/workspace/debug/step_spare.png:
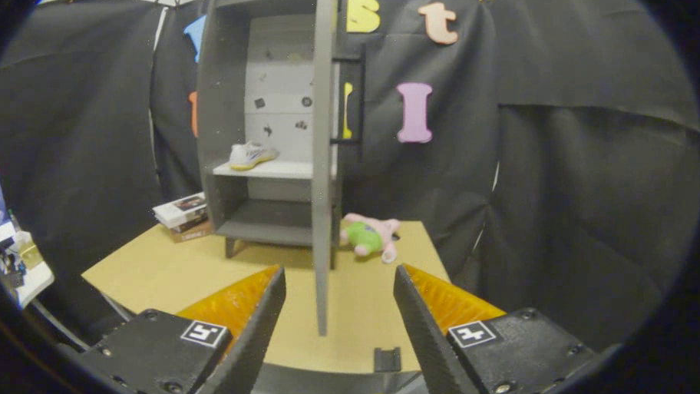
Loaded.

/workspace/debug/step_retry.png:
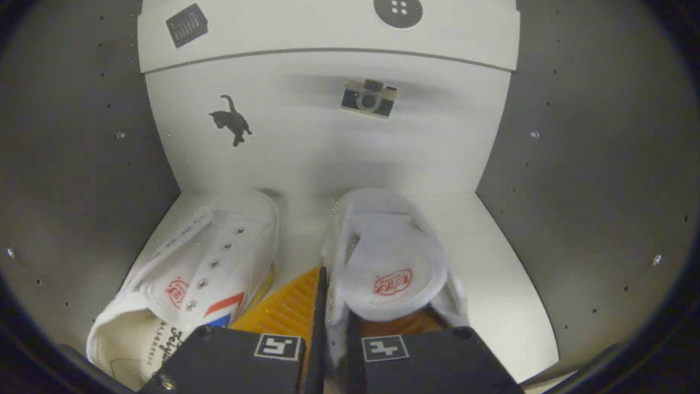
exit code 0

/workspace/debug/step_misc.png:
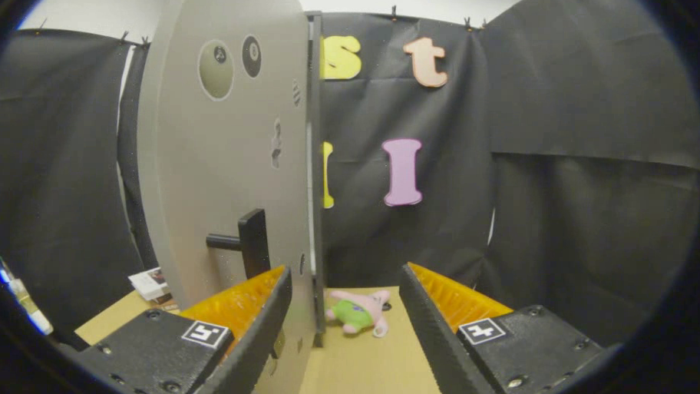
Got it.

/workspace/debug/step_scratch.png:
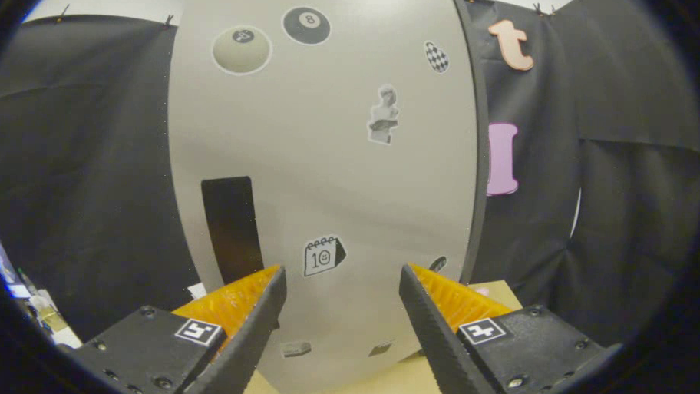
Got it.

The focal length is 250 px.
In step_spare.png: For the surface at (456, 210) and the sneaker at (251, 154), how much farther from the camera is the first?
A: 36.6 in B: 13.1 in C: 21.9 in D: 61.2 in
C: 21.9 in
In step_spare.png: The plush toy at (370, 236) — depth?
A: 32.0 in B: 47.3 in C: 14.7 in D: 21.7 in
A: 32.0 in
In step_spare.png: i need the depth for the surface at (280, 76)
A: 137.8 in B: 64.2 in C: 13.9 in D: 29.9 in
D: 29.9 in
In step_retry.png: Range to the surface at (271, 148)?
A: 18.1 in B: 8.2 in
B: 8.2 in
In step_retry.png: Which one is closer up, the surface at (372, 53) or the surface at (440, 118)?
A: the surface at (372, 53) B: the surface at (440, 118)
A: the surface at (372, 53)
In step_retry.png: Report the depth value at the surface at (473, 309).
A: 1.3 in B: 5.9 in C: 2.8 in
B: 5.9 in
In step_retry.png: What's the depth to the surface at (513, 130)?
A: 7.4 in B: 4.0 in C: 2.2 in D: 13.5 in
A: 7.4 in
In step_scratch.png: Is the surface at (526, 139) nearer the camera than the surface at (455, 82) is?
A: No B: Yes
A: No
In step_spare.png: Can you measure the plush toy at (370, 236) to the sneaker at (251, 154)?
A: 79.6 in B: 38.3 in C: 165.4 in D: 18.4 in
D: 18.4 in
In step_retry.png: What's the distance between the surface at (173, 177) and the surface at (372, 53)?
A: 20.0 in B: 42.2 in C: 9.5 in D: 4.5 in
C: 9.5 in
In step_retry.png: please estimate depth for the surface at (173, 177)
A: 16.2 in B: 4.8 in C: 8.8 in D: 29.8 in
C: 8.8 in
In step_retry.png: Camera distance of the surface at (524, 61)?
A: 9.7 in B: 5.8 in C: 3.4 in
B: 5.8 in
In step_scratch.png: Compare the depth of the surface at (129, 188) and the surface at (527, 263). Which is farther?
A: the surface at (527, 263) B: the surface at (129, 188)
A: the surface at (527, 263)
